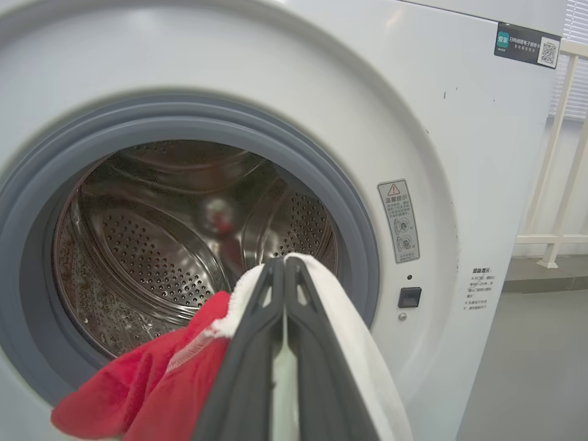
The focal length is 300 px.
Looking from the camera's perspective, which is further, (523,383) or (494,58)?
(523,383)

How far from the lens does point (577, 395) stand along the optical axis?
27.25 inches

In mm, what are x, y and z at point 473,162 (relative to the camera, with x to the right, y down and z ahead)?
(142, -46, 231)

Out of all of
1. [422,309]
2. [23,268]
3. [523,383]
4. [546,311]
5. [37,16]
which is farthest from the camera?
[546,311]

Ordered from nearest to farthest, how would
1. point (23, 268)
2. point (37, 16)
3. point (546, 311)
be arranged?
1. point (37, 16)
2. point (23, 268)
3. point (546, 311)

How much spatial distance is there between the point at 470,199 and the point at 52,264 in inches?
14.10

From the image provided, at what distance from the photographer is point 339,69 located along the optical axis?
20.1cm

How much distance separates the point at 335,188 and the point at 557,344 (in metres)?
1.080

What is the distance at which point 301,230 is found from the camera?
513 mm

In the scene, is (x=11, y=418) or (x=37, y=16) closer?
(x=37, y=16)

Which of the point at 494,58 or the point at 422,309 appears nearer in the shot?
the point at 494,58

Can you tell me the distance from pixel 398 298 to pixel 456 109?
0.167 meters

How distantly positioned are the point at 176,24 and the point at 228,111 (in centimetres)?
5.8

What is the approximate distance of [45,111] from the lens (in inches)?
6.82

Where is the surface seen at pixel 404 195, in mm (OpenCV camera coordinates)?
(91, -20, 244)

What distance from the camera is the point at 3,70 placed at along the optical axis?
0.161 metres

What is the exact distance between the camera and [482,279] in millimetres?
269

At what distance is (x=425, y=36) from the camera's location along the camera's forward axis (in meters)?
0.197

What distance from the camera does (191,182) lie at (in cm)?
51.4

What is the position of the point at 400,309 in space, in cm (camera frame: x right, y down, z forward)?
(10.0, 8.4, 28.0)

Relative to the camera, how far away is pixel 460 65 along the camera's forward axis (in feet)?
0.681

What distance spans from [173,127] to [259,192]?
13.00 inches

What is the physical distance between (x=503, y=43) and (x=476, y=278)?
0.193 meters
